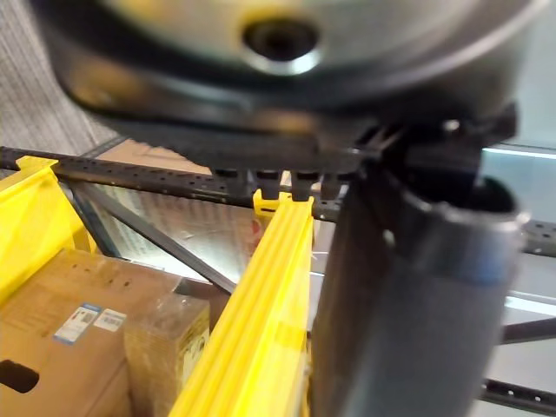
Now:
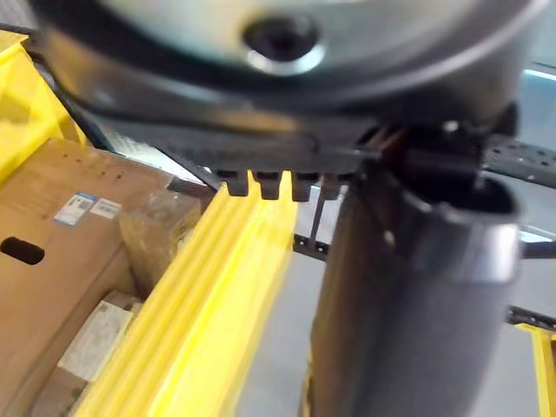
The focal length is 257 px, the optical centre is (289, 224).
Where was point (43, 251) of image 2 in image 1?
[37, 376]
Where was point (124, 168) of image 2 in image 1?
[133, 273]
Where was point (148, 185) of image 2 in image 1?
[156, 290]
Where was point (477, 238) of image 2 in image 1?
moved
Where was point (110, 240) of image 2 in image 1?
[111, 357]
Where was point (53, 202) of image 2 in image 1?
[56, 317]
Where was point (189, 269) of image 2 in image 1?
[205, 398]
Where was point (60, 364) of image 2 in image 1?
out of view
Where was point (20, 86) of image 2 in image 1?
[41, 204]
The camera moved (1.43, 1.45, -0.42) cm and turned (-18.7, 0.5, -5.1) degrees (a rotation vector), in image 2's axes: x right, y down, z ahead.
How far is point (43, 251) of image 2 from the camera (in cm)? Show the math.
In image 1: (37, 376)
Lens distortion: too large to triangulate
Estimated depth: about 40.3 cm
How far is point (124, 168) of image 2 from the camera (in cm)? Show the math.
In image 1: (133, 273)
Lens distortion: small
Corrected for the turn = (133, 273) rotated by (18.7, -0.5, 5.1) degrees = (130, 174)
Shift in x = 130 - 124 = 6 px, too small to triangulate
Estimated depth: about 47.4 cm
